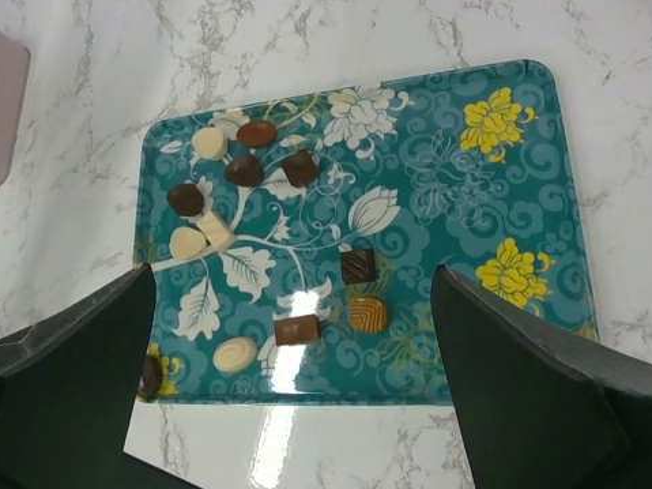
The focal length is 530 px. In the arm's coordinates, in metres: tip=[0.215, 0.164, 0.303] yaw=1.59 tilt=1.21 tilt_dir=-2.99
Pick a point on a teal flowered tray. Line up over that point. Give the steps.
Teal flowered tray: at (445, 168)
Spot straight below the gripper: (416, 344)
Offset right in the picture ≈ 0.036 m
Offset up in the picture ≈ 0.139 m
Picture right, in the arm's axes = (cos(yaw), sin(yaw)) = (cos(1.59), sin(1.59)) = (-0.019, 1.000)
Picture up, in the arm's axes = (-sin(yaw), cos(yaw)) = (-1.000, -0.019)
Move = offset right · picture right + offset up · picture up = 0.036 · (-0.019, 1.000) + 0.139 · (-1.000, -0.019) = (-0.140, 0.033) m
New position = tip + move = (0.215, 0.164) + (-0.140, 0.033) = (0.075, 0.197) m
Length of the move = √((-0.140)² + 0.033²) = 0.144 m
Lined up before moving (within 0.02 m)? 0.144 ≥ 0.02, so no
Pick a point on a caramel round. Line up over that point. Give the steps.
Caramel round: at (259, 134)
Spot straight below the gripper: (416, 344)
Offset right in the picture ≈ -0.122 m
Offset up in the picture ≈ 0.187 m
Picture right, in the arm's axes = (cos(yaw), sin(yaw)) = (cos(1.59), sin(1.59)) = (-0.019, 1.000)
Picture up, in the arm's axes = (-sin(yaw), cos(yaw)) = (-1.000, -0.019)
Move = offset right · picture right + offset up · picture up = -0.122 · (-0.019, 1.000) + 0.187 · (-1.000, -0.019) = (-0.185, -0.126) m
New position = tip + move = (0.215, 0.164) + (-0.185, -0.126) = (0.030, 0.038) m
Length of the move = √((-0.185)² + (-0.126)²) = 0.224 m
Lined up before moving (within 0.02 m)? 0.224 ≥ 0.02, so no
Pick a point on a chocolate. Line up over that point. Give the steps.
Chocolate: at (301, 168)
Spot straight below the gripper: (416, 344)
Offset right in the picture ≈ -0.082 m
Offset up in the picture ≈ 0.148 m
Picture right, in the arm's axes = (cos(yaw), sin(yaw)) = (cos(1.59), sin(1.59)) = (-0.019, 1.000)
Picture up, in the arm's axes = (-sin(yaw), cos(yaw)) = (-1.000, -0.019)
Move = offset right · picture right + offset up · picture up = -0.082 · (-0.019, 1.000) + 0.148 · (-1.000, -0.019) = (-0.146, -0.085) m
New position = tip + move = (0.215, 0.164) + (-0.146, -0.085) = (0.069, 0.079) m
Length of the move = √((-0.146)² + (-0.085)²) = 0.169 m
Lined up before moving (within 0.02 m)? 0.169 ≥ 0.02, so no
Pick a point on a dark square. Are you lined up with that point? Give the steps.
Dark square: at (358, 260)
Spot straight below the gripper: (416, 344)
Offset right in the picture ≈ -0.038 m
Offset up in the picture ≈ 0.065 m
Picture right, in the arm's axes = (cos(yaw), sin(yaw)) = (cos(1.59), sin(1.59)) = (-0.019, 1.000)
Picture up, in the arm's axes = (-sin(yaw), cos(yaw)) = (-1.000, -0.019)
Move = offset right · picture right + offset up · picture up = -0.038 · (-0.019, 1.000) + 0.065 · (-1.000, -0.019) = (-0.064, -0.039) m
New position = tip + move = (0.215, 0.164) + (-0.064, -0.039) = (0.151, 0.125) m
Length of the move = √((-0.064)² + (-0.039)²) = 0.075 m
Lined up (within 0.02 m)? 0.075 ≥ 0.02, so no
